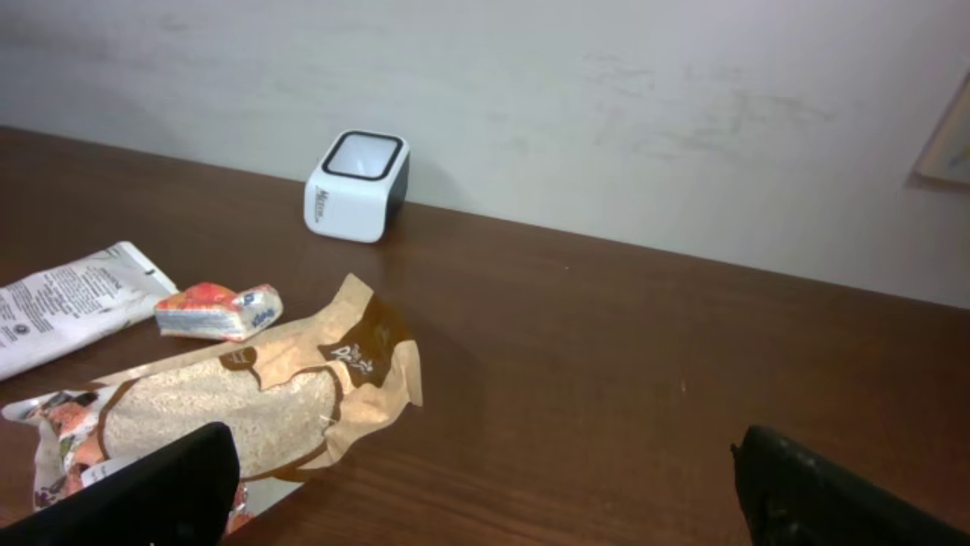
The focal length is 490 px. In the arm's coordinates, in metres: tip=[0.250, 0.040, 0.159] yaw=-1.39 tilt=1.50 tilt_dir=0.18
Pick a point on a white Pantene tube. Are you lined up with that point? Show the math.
White Pantene tube: at (79, 301)
Spot straight below the gripper: below the image
Offset right in the image ≈ -0.272 m
Offset up in the image ≈ 0.223 m
Image right, in the arm's axes = (cos(yaw), sin(yaw)) = (cos(-1.39), sin(-1.39)) = (0.180, -0.984)
Image up, in the arm's axes = (-sin(yaw), cos(yaw)) = (0.984, 0.180)
Move = offset right × image right + offset up × image up = -0.272 × (0.180, -0.984) + 0.223 × (0.984, 0.180) = (0.170, 0.308) m
New position = tip + move = (0.250, 0.040) + (0.170, 0.308) = (0.420, 0.348) m
Distance to move = √(0.170² + 0.308²) = 0.352 m
Lined up (within 0.02 m)? 0.352 ≥ 0.02, so no
